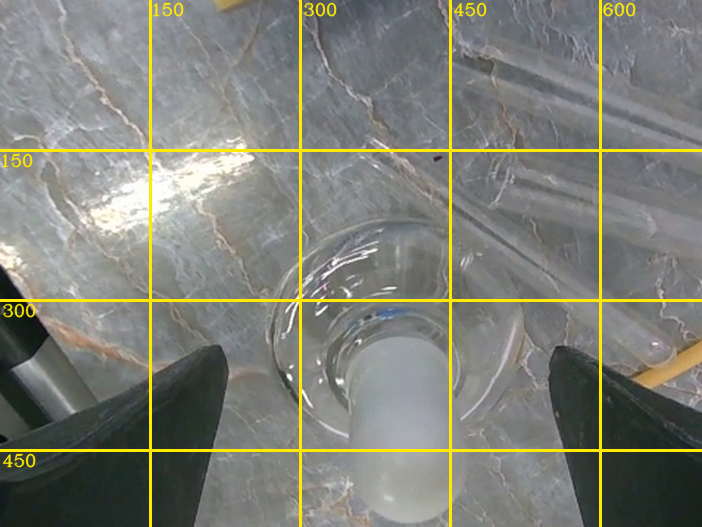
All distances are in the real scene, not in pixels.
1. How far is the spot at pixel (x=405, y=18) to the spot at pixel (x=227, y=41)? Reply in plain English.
The distance separating the spot at pixel (x=405, y=18) and the spot at pixel (x=227, y=41) is roughly 5.6 cm.
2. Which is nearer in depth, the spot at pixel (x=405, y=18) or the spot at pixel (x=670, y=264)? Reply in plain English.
Comparing the spot at pixel (x=405, y=18) and the spot at pixel (x=670, y=264), the smaller distance from the camera belongs to the spot at pixel (x=405, y=18).
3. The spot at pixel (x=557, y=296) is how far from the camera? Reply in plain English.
The depth of the spot at pixel (x=557, y=296) is 21.6 cm.
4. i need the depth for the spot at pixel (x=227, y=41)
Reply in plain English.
In camera coordinates, the spot at pixel (x=227, y=41) has a depth of 18.4 cm.
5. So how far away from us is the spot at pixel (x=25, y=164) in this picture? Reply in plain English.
The depth of the spot at pixel (x=25, y=164) is 20.1 cm.
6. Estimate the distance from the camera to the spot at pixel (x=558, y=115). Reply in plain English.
The spot at pixel (x=558, y=115) is at a depth of 18.9 cm.
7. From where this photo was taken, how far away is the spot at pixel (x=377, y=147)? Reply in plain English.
In camera coordinates, the spot at pixel (x=377, y=147) has a depth of 19.5 cm.
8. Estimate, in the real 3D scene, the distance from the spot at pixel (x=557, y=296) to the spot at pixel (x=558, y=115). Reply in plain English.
Measured in 3D, the distance from the spot at pixel (x=557, y=296) to the spot at pixel (x=558, y=115) is 6.8 cm.
